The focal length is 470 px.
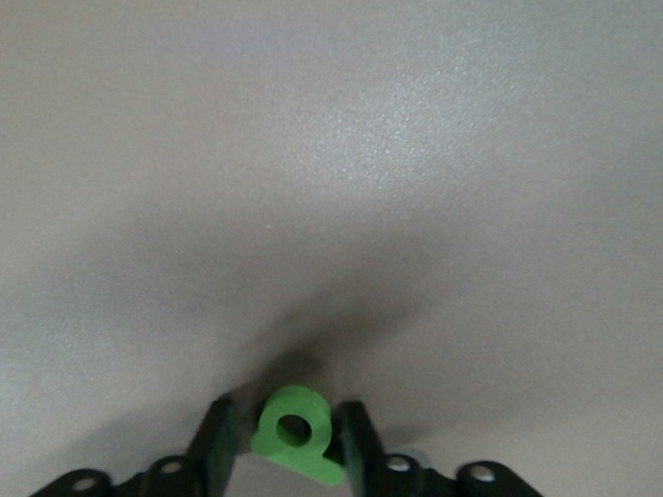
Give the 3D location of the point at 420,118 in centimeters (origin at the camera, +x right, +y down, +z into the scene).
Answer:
(2.7, -4.0, 14.3)

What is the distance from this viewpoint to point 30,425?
154 millimetres

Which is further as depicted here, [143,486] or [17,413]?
[17,413]

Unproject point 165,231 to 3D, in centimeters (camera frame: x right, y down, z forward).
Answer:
(-5.3, -0.5, 14.7)

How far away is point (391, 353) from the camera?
15.1 centimetres

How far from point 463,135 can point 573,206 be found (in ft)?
0.13

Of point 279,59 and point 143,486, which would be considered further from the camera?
point 279,59

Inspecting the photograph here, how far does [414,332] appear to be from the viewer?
0.15m

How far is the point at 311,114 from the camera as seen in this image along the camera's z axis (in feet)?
0.47

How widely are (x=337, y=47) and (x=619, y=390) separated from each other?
0.463ft

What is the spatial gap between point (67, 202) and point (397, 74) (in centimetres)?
11.1

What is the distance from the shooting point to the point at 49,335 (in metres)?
0.15

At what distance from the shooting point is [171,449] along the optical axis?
0.15 m

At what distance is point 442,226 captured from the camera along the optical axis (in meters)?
0.15

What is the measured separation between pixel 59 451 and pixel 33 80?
12.3 centimetres

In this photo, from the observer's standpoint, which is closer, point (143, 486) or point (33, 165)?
point (143, 486)

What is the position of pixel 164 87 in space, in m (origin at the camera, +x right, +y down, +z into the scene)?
(-0.052, -0.050, 0.143)

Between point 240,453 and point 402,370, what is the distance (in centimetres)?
6.1

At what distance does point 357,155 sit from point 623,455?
5.17 inches

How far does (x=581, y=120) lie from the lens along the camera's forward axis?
0.14 metres

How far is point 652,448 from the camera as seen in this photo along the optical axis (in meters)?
0.15
